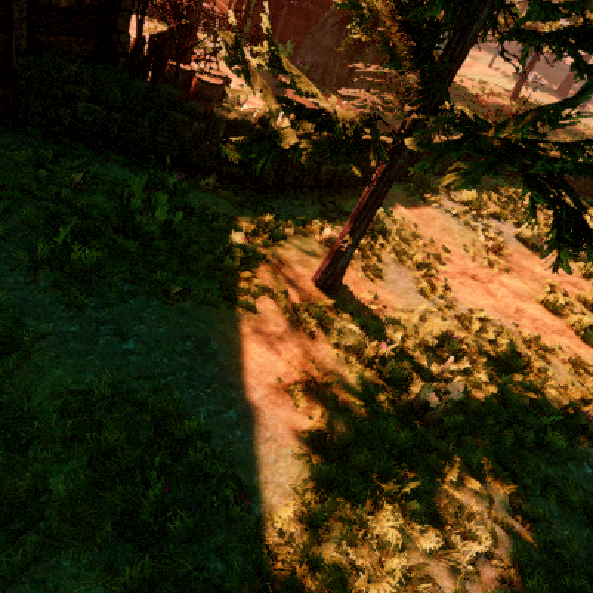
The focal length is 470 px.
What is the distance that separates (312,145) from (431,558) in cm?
392

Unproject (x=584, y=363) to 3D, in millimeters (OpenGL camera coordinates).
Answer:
(4707, -1077, -8209)

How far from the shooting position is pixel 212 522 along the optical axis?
12.4 ft

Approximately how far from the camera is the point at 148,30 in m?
17.0

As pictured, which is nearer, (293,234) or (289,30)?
(293,234)

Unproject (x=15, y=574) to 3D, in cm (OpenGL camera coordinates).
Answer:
(-182, -179, -298)

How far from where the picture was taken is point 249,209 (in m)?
8.09

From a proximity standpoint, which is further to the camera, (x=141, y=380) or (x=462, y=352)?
(x=462, y=352)

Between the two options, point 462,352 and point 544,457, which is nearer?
point 544,457

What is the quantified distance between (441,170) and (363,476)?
11603 mm

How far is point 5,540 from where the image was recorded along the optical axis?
3.10 meters

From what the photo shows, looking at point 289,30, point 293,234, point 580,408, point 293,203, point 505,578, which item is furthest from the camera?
point 289,30

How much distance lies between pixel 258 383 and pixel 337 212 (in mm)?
5060

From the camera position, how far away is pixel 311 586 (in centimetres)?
375

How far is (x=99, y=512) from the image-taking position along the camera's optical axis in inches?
135

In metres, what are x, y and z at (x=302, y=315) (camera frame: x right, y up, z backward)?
(0.06, -0.24, -6.14)

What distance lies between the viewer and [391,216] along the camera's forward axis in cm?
997

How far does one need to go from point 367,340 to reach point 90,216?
4.07 m

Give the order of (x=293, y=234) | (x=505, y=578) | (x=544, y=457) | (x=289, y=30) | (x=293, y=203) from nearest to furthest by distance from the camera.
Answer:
1. (x=505, y=578)
2. (x=544, y=457)
3. (x=293, y=234)
4. (x=293, y=203)
5. (x=289, y=30)

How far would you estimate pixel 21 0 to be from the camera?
264 inches

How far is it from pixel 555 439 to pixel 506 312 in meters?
2.97

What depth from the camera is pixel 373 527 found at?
4292 millimetres

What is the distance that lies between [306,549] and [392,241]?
620 cm
